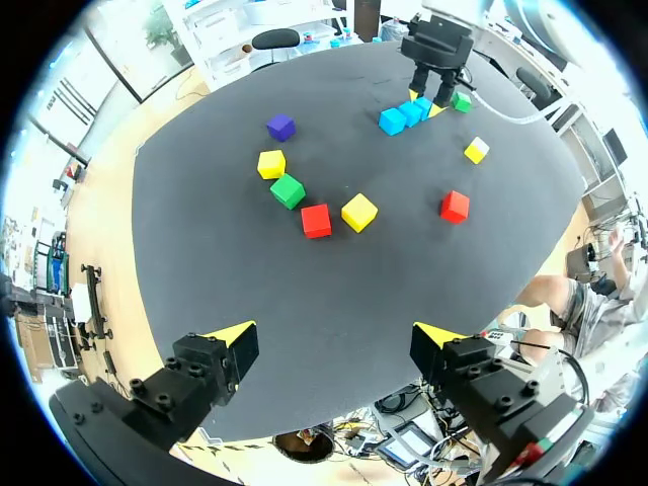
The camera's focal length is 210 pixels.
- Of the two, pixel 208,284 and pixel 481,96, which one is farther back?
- pixel 481,96
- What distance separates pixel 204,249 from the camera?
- 26.9 centimeters
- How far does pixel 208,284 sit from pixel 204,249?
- 5.1 centimeters
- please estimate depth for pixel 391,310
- 24.3 centimeters
